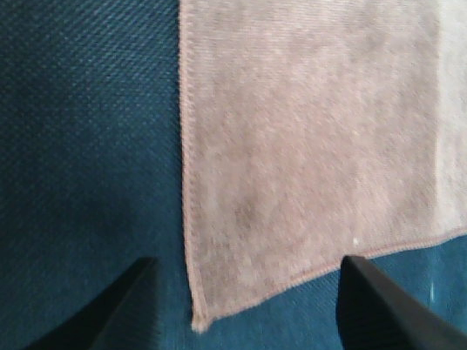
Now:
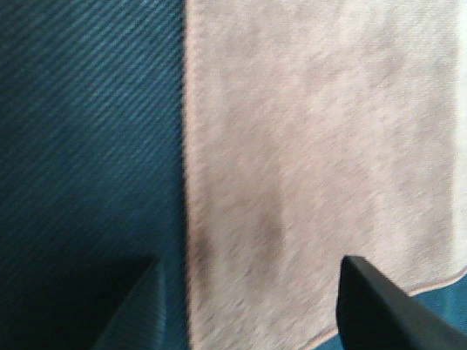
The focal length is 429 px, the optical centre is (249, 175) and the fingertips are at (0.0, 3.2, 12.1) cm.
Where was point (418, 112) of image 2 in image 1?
[400, 85]
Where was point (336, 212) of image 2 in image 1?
[319, 169]
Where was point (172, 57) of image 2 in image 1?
[167, 29]
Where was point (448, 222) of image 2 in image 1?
[431, 187]
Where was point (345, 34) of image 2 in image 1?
[325, 14]
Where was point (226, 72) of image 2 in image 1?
[214, 43]
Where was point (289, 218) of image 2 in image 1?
[273, 168]
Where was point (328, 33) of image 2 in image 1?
[308, 13]
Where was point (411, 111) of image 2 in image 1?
[393, 83]
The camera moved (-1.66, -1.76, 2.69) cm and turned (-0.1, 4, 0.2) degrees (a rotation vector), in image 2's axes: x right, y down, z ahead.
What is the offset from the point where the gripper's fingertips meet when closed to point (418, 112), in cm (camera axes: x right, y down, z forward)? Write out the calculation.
Same point in image 1: (400, 85)
Lens distortion: small
Corrected for the turn = (400, 85) rotated by (0.1, -4, -0.2) degrees = (367, 86)
Shift in x = 367 - 418 = -51 px
Pixels from centre = 367 - 249 = 118 px
Depth = (focal length · move right - pixels from centre · move ahead) / shift = (429 · (-1.66) - 118 · 2.69) / (-51) = (-712.14 - 317.42) / (-51) = -1029.56 / (-51) = 20.2 cm
Right of the camera = (x - centre x) · depth / focal length = (418 - 249) · 20.2 / 429 = 8.0 cm
Down from the camera = (y - centre y) · depth / focal length = (112 - 175) · 20.2 / 429 = -3.0 cm
From the fingertips = (right, down, depth) - fingertips = (8.0, -3.0, 20.2) - (0.0, 3.2, 12.1) = (8.0, -6.2, 8.1) cm
Between the fingers? no
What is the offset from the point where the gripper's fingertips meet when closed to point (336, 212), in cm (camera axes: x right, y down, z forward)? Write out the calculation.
Same point in image 1: (319, 169)
Lens distortion: small
Corrected for the turn = (319, 169) rotated by (0.1, -4, -0.2) degrees = (289, 168)
Shift in x = 289 - 336 = -47 px
Pixels from centre = 289 - 249 = 40 px
Depth = (focal length · move right - pixels from centre · move ahead) / shift = (429 · (-1.66) - 40 · 2.69) / (-47) = (-712.14 - 107.6) / (-47) = -819.74 / (-47) = 17.4 cm
Right of the camera = (x - centre x) · depth / focal length = (336 - 249) · 17.4 / 429 = 3.5 cm
Down from the camera = (y - centre y) · depth / focal length = (212 - 175) · 17.4 / 429 = 1.5 cm
From the fingertips = (right, down, depth) - fingertips = (3.5, 1.5, 17.4) - (0.0, 3.2, 12.1) = (3.5, -1.7, 5.3) cm
Between the fingers? no
